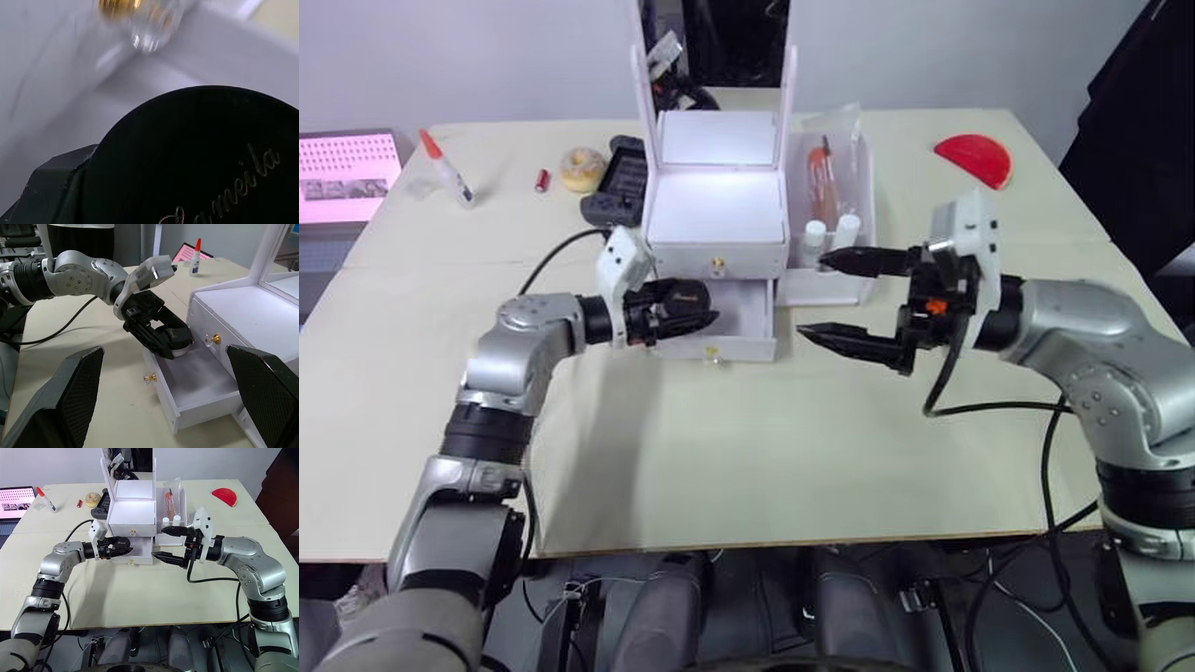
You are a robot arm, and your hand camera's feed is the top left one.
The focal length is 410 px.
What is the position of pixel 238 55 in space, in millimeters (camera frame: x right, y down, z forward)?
(39, -25, 177)

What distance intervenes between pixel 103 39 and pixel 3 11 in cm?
3.5

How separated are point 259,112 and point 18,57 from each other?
2.03 inches

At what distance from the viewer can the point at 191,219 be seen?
0.073 m

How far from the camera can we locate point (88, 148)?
0.091 m

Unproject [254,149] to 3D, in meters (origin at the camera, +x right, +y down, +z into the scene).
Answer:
(0.021, 0.007, 0.078)

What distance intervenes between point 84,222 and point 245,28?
0.124m

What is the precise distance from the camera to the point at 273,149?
0.078m

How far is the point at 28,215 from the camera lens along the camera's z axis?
0.218ft

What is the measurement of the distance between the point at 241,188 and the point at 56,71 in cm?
5.4

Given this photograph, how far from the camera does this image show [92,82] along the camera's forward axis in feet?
0.387

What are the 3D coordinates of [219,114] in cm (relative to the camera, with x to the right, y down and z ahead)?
(1.4, 0.0, 8.1)

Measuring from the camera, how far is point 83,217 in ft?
0.232

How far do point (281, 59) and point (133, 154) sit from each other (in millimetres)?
110

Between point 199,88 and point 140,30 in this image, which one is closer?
point 199,88

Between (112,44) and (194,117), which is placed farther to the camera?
(112,44)

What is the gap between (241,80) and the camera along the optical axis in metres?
0.182

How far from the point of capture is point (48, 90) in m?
0.103

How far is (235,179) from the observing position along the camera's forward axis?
0.076 metres
